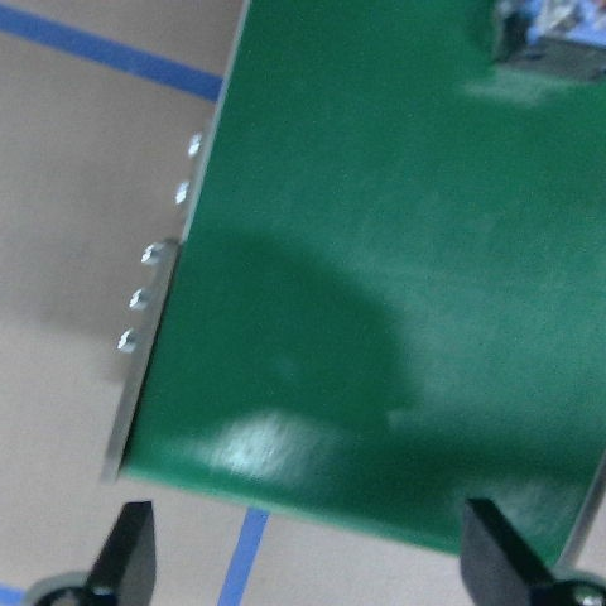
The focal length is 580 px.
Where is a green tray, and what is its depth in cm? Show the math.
Position in the image: (421, 274)
Opposite edges: (351, 525), (491, 27)
Size in the image = sqrt((491 - 351)^2 + (525 - 27)^2) = 517 px
Physical size: about 15.9 cm
Depth = focal length * physical size / size in the image = 580 * 15.9 / 517 = 17.8 cm
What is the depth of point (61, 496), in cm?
25.7
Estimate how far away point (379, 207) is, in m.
0.18
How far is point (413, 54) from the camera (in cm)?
17.0
